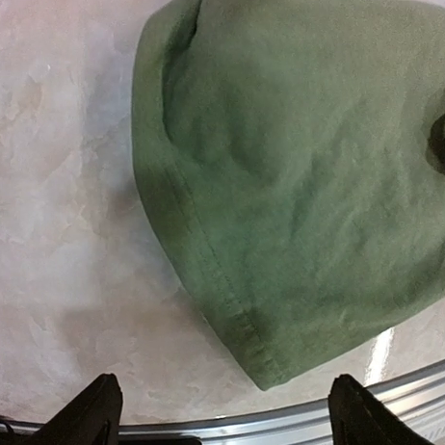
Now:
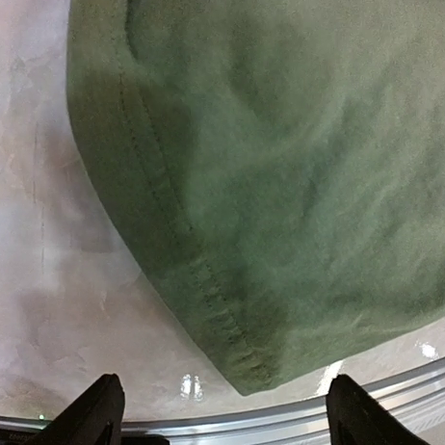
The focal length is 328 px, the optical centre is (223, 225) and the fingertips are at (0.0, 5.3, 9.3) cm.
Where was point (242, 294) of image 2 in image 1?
[252, 298]
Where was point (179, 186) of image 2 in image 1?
[203, 221]
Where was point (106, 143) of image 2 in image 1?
[158, 196]
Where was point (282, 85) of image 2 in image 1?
[264, 152]
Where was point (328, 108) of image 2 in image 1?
[299, 162]
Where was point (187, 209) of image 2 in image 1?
[209, 237]
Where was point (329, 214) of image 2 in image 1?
[309, 235]
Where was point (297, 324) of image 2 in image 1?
[295, 320]
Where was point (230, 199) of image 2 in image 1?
[238, 229]
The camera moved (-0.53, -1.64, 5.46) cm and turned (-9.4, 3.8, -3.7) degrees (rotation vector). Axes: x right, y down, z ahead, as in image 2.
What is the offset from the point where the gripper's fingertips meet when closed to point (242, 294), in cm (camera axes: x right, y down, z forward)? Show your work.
Same point in image 1: (252, 298)
Lens distortion: small
With the camera's turn undone = (252, 298) rotated by (9.4, -3.8, 3.7) degrees = (227, 244)
Parallax in y = 244 - 294 = -50 px
Pixels from centre = 244 - 225 = 19 px
Depth = (focal length * move down - pixels from centre * move ahead) / parallax = (328 * (-1.64) - 19 * 5.46) / (-50) = (-537.92 - 103.74) / (-50) = -641.66 / (-50) = 12.8 cm
Right of the camera = (x - centre x) * depth / focal length = (242 - 223) * 12.8 / 328 = 0.7 cm
Down from the camera = (y - centre y) * depth / focal length = (294 - 225) * 12.8 / 328 = 2.7 cm
From the fingertips = (right, down, depth) - fingertips = (0.7, 2.7, 12.8) - (0.0, 5.3, 9.3) = (0.7, -2.6, 3.5) cm
Would closing now pinch that exact spot? no
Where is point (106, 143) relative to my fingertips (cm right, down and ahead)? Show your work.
Same point in image 1: (158, 196)
Lens distortion: too large to triangulate
Estimated depth: about 9.6 cm
Right of the camera: about -3.7 cm
Down from the camera: about -2.5 cm
From the fingertips = (right, down, depth) - fingertips = (-3.7, -2.5, 9.6) - (0.0, 5.3, 9.3) = (-3.7, -7.8, 0.3) cm
Would closing now pinch that exact spot? no
